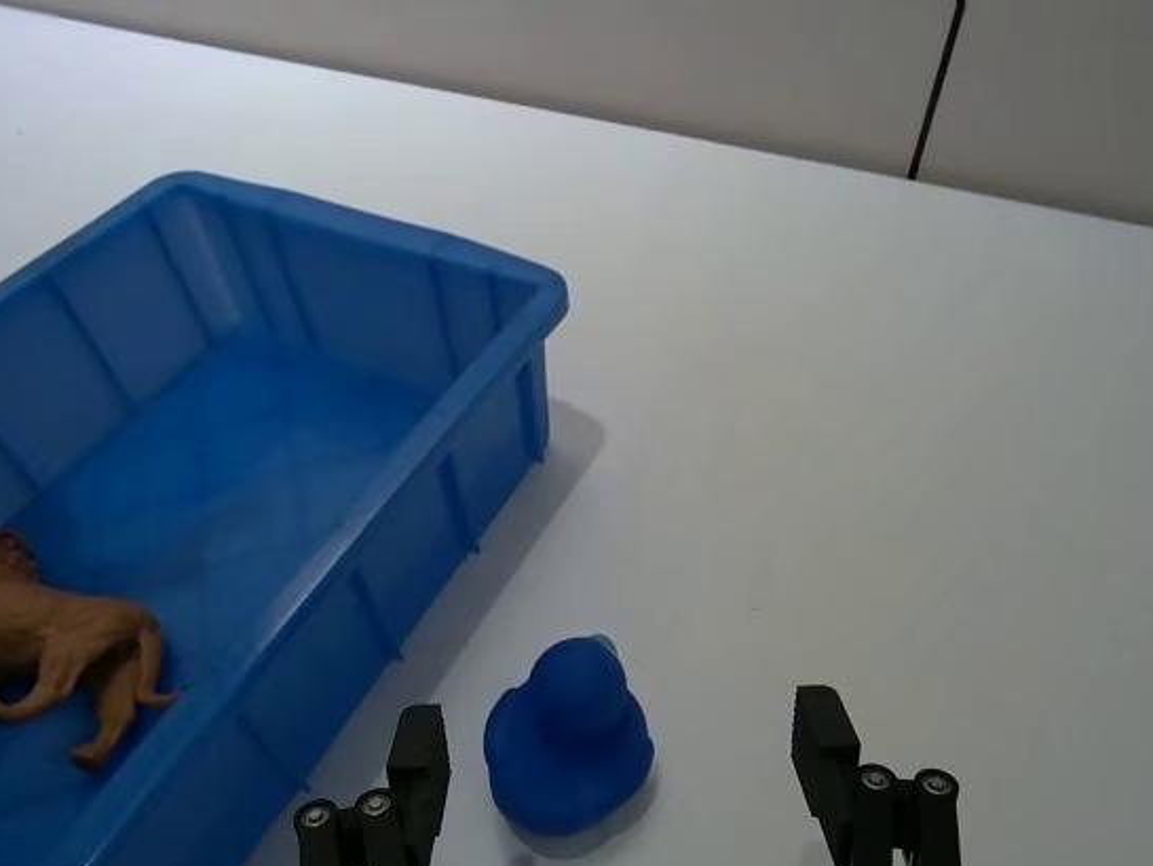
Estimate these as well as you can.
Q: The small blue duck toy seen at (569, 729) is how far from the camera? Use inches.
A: 8.6 inches
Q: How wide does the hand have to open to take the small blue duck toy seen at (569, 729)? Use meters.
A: 0.047 meters
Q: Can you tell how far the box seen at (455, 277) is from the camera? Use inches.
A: 11.7 inches
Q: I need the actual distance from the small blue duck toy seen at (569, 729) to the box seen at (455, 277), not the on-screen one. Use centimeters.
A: 16.8 centimeters
